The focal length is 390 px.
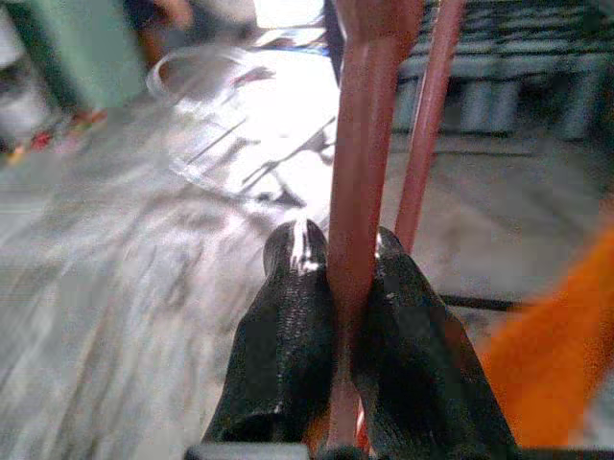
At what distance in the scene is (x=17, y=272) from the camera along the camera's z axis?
1.13 metres

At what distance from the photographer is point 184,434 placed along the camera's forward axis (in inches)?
30.91

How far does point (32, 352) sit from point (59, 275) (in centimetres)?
24.2

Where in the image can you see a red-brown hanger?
(363,172)

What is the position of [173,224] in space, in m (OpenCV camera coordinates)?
(-0.425, -0.005, 1.233)

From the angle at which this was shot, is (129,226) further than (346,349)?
Yes

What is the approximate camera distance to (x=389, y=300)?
0.07 meters

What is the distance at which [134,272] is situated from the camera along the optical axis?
1096mm

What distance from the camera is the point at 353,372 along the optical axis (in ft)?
0.23

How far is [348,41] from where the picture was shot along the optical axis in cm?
6.1

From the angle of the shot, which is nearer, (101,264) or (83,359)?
(83,359)

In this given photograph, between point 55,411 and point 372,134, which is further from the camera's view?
point 55,411

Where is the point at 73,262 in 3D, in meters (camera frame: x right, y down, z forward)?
(-0.690, 0.106, 1.147)

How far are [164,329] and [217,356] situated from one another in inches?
6.44

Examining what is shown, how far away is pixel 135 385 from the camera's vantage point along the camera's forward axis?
0.86 m

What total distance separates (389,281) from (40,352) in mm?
1126

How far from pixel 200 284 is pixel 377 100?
1047 millimetres

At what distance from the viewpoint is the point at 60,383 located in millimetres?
879
